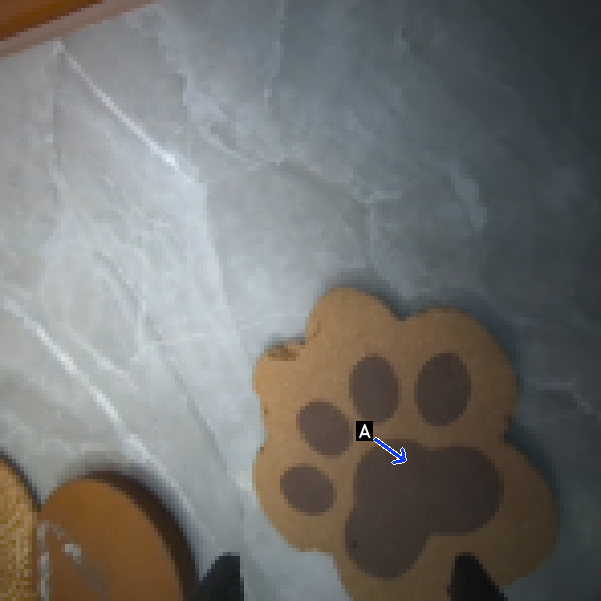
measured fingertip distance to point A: 0.06m
